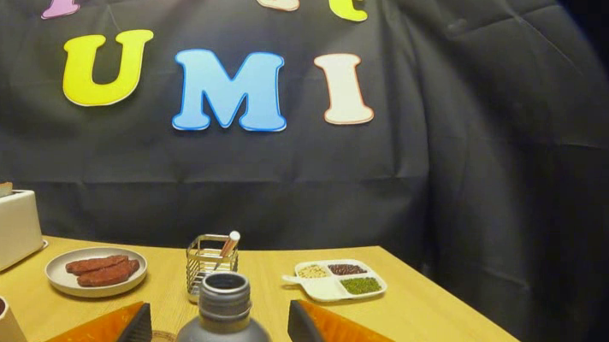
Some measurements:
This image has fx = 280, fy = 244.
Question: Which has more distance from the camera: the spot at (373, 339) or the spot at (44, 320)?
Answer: The spot at (44, 320).

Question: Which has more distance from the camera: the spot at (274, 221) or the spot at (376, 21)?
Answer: The spot at (376, 21).

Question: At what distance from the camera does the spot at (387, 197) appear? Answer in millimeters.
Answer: 845 mm.

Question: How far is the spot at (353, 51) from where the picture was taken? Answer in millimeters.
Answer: 890 mm.

